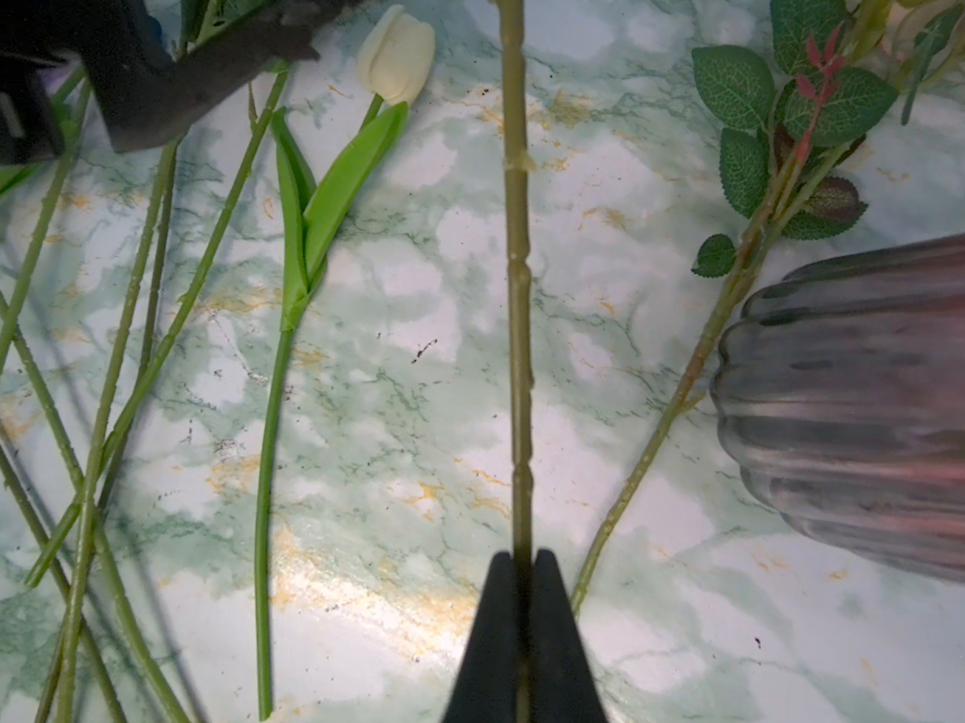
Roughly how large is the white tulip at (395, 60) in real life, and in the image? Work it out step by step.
Real span ≈ 4.1 cm
Opposite edges: (375, 93), (420, 21)
Span in the image = sqrt((420 - 375)^2 + (93 - 21)^2) = 85 px
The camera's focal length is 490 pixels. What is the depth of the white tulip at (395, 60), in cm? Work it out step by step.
Distance from the camera = focal length * real span / span in the image = 490 * 4.1 / 85 = 23.6 cm
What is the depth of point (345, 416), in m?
0.243
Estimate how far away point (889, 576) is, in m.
0.203
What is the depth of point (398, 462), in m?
0.235
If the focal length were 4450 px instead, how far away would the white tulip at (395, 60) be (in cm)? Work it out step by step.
Distance from the camera = focal length * real span / span in the image = 4450 * 4.1 / 85 = 214.6 cm
